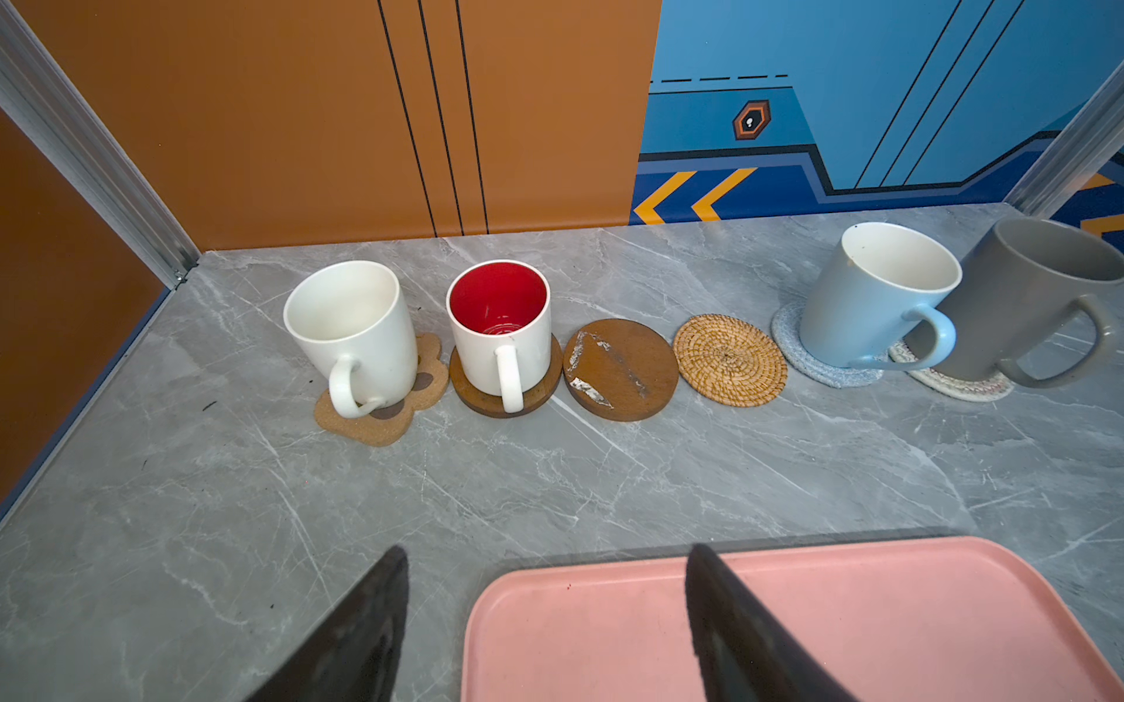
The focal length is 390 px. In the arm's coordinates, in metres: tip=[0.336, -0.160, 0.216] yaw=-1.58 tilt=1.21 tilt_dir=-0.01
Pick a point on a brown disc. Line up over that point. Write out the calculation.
Brown disc: pixel (480, 398)
Spot straight below the gripper: (537, 669)
Offset right in the image ≈ -0.053 m
Offset up in the image ≈ 0.182 m
Image right, in the arm's axes = (cos(yaw), sin(yaw)) = (cos(-1.58), sin(-1.58)) = (-0.009, -1.000)
Image up, in the arm's axes = (-sin(yaw), cos(yaw)) = (1.000, -0.009)
Move = offset right × image right + offset up × image up = -0.053 × (-0.009, -1.000) + 0.182 × (1.000, -0.009) = (0.182, 0.051) m
Target = tip + move = (0.336, -0.160) + (0.182, 0.051) = (0.518, -0.109) m
Length of the move = √(0.182² + 0.051²) = 0.189 m
Lined up before the move (within 0.02 m)? 0.189 ≥ 0.02, so no
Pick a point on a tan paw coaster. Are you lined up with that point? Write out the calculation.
Tan paw coaster: pixel (390, 426)
Spot straight below the gripper: (537, 669)
Offset right in the image ≈ -0.130 m
Offset up in the image ≈ 0.159 m
Image right, in the arm's axes = (cos(yaw), sin(yaw)) = (cos(-1.58), sin(-1.58)) = (-0.009, -1.000)
Image up, in the arm's axes = (-sin(yaw), cos(yaw)) = (1.000, -0.009)
Move = offset right × image right + offset up × image up = -0.130 × (-0.009, -1.000) + 0.159 × (1.000, -0.009) = (0.160, 0.129) m
Target = tip + move = (0.336, -0.160) + (0.160, 0.129) = (0.496, -0.031) m
Length of the move = √(0.160² + 0.129²) = 0.206 m
Lined up (within 0.02 m)? 0.206 ≥ 0.02, so no
